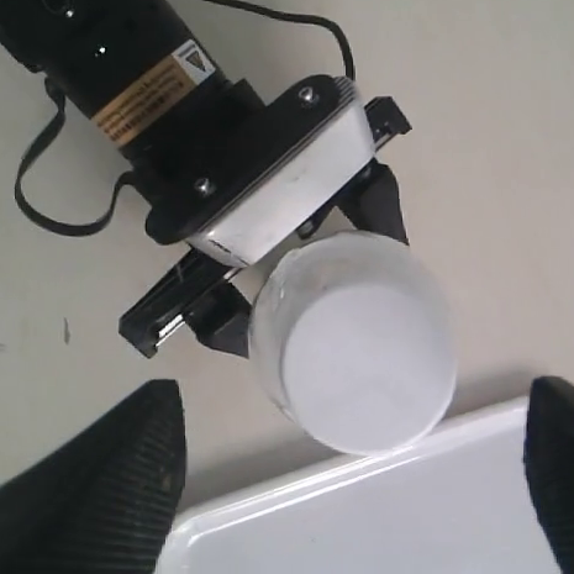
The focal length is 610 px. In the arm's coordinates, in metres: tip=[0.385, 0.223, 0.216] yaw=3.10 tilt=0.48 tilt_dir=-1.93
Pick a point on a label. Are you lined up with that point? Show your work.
Label: pixel (170, 80)
Spot straight below the gripper: (338, 406)
Error right in the image ≈ -0.054 m
Error up in the image ≈ 0.114 m
Image right, in the arm's axes = (cos(yaw), sin(yaw)) = (cos(3.10), sin(3.10)) = (-0.999, 0.042)
Image up, in the arm's axes = (-sin(yaw), cos(yaw)) = (-0.042, -0.999)
Move = error right · image right + error up · image up = -0.054 · (-0.999, 0.042) + 0.114 · (-0.042, -0.999) = (0.049, -0.116) m
Target = tip + move = (0.385, 0.223) + (0.049, -0.116) = (0.434, 0.107) m
Length of the move = √(0.049² + (-0.116)²) = 0.126 m
Lined up (within 0.02 m)? 0.126 ≥ 0.02, so no
